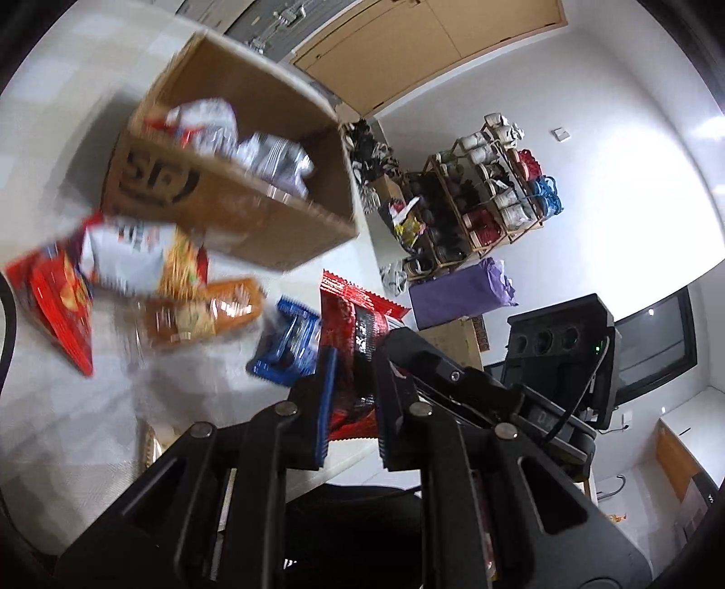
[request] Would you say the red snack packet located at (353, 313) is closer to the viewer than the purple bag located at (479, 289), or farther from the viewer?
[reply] Closer.
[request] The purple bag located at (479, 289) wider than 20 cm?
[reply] Yes.
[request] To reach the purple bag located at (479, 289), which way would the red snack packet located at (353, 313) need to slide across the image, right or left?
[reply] Right.
